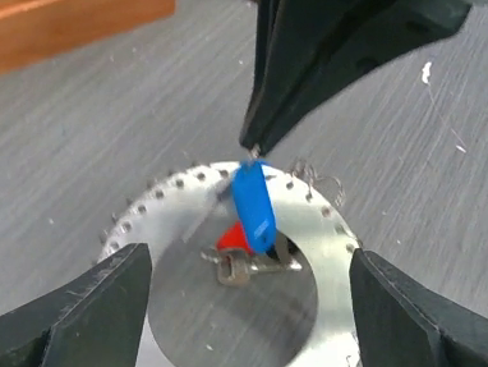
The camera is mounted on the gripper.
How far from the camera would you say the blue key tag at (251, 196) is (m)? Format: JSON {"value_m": 0.224}
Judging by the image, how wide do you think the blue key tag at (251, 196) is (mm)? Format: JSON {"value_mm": 16}
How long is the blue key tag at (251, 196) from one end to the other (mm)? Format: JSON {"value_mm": 45}
